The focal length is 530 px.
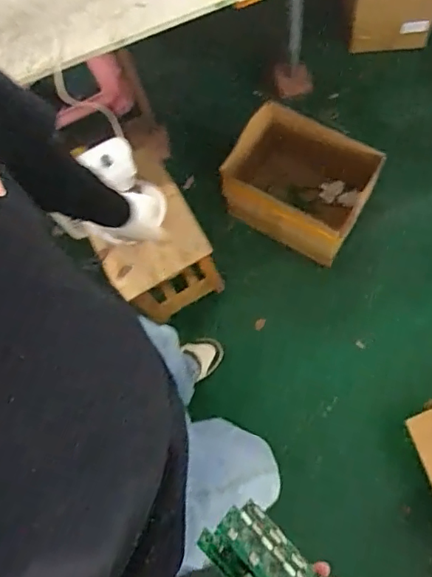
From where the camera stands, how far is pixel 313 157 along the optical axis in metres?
1.443

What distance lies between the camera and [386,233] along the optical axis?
1472 millimetres

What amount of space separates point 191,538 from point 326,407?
776mm

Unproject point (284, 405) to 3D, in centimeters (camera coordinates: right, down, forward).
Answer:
(17.9, 27.9, 139.2)

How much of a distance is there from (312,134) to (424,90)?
504 mm

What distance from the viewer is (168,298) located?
139.9cm

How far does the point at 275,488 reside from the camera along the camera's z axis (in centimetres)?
90.6

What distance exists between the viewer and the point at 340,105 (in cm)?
151.2

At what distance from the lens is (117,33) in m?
0.905

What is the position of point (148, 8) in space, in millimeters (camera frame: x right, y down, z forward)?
(-125, -519, 903)

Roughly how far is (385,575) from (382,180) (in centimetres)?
98.5

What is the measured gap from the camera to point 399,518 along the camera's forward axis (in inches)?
52.50

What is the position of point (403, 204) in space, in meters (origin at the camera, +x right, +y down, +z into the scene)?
(0.551, -0.253, 1.475)

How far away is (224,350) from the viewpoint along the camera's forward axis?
4.648 ft

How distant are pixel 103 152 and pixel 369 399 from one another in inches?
35.70

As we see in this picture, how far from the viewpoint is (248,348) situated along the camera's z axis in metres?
1.415
